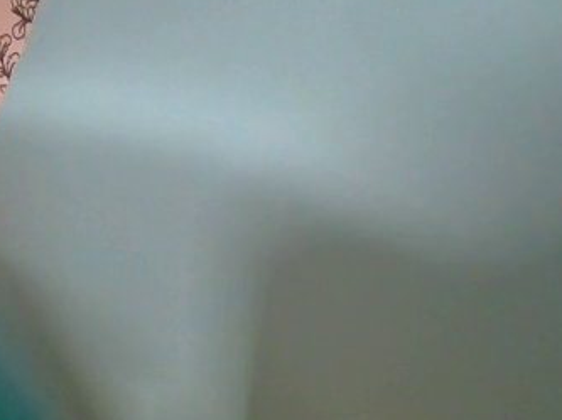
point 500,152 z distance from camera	6.6 cm
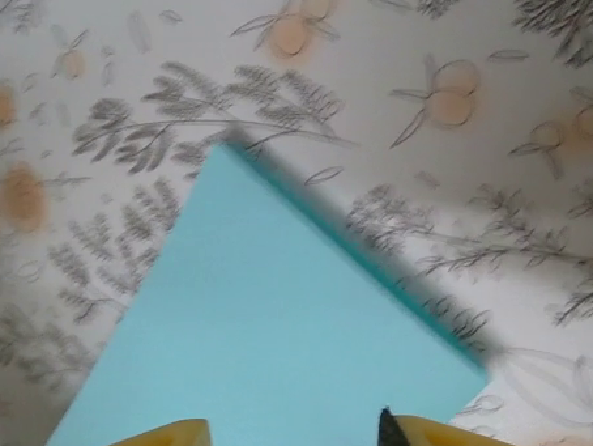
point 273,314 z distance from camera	14.8 cm
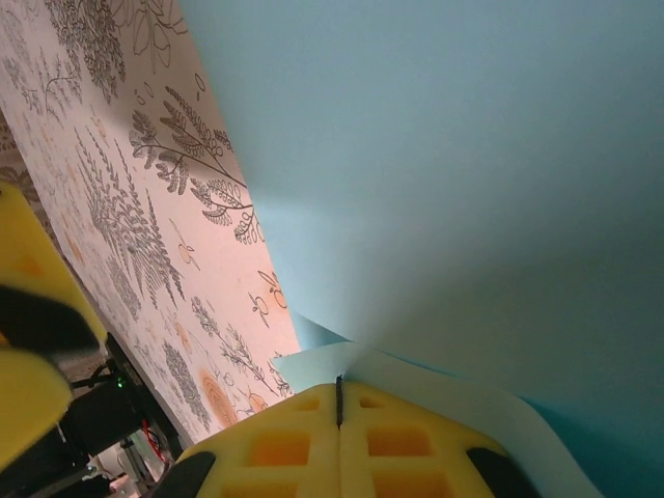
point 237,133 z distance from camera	8.9 cm
